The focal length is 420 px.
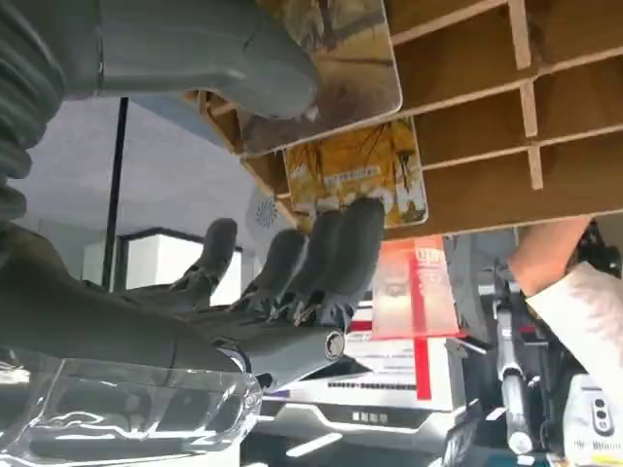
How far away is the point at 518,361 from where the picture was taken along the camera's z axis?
180.6cm

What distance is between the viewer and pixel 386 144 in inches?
6.42

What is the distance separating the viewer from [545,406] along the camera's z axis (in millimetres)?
1822

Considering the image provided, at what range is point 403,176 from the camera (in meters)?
0.162

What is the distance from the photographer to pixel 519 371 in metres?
1.793

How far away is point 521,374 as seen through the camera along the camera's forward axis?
1.791 meters
